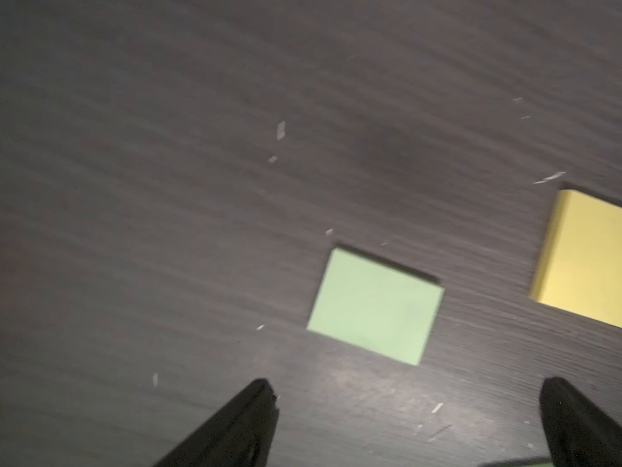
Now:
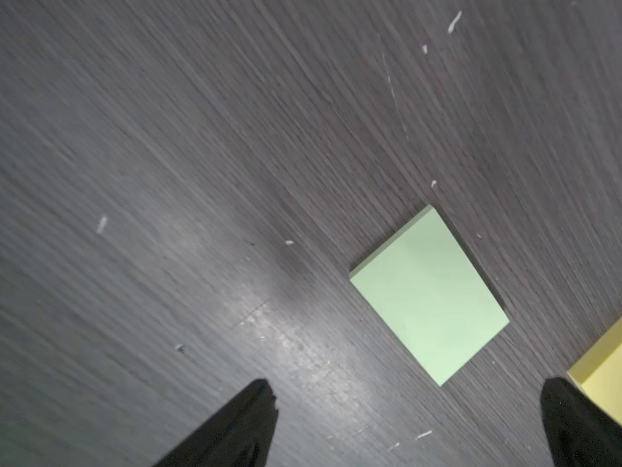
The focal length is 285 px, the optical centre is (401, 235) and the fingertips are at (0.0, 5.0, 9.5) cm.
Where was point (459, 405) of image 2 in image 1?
[450, 371]
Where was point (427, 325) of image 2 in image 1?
[378, 324]
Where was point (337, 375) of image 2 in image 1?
[343, 396]
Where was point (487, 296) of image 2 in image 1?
[412, 281]
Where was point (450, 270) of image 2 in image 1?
[370, 280]
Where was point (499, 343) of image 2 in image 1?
[451, 308]
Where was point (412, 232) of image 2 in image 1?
[332, 270]
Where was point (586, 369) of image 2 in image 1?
[539, 284]
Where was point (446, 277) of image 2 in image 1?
[372, 286]
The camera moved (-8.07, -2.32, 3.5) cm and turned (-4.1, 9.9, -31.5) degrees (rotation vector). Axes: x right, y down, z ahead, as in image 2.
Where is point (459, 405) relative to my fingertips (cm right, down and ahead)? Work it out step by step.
In image 1: (450, 371)
Lens distortion: small
Corrected for the turn = (450, 371) rotated by (4.1, -9.9, 31.5) degrees = (331, 341)
Shift in x = 331 - 459 = -128 px
Pixels from centre = 331 - 401 = -70 px
Depth = (focal length × move right - pixels from centre × move ahead) / shift = (285 × (-8.07) - (-70) × 3.5) / (-128) = (-2299.95 - (-245)) / (-128) = -2054.95 / (-128) = 16.1 cm
Right of the camera ≈ 3.3 cm
Down from the camera ≈ 9.0 cm
Offset = (right, down, depth) - fingertips = (3.3, 9.0, 16.1) - (0.0, 5.0, 9.5) = (3.3, 4.0, 6.6) cm
Between the fingers? no
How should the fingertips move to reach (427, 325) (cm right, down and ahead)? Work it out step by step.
In image 1: (378, 324)
Lens distortion: small
Corrected for the turn = (378, 324) rotated by (4.1, -9.9, 31.5) degrees = (291, 267)
Shift in x = 291 - 427 = -136 px
Pixels from centre = 291 - 401 = -110 px
Depth = (focal length × move right - pixels from centre × move ahead) / shift = (285 × (-8.07) - (-110) × 3.5) / (-136) = (-2299.95 - (-385)) / (-136) = -1914.95 / (-136) = 14.1 cm
Right of the camera ≈ 1.3 cm
Down from the camera ≈ 4.2 cm
Offset = (right, down, depth) - fingertips = (1.3, 4.2, 14.1) - (0.0, 5.0, 9.5) = (1.3, -0.8, 4.6) cm
Between the fingers? no
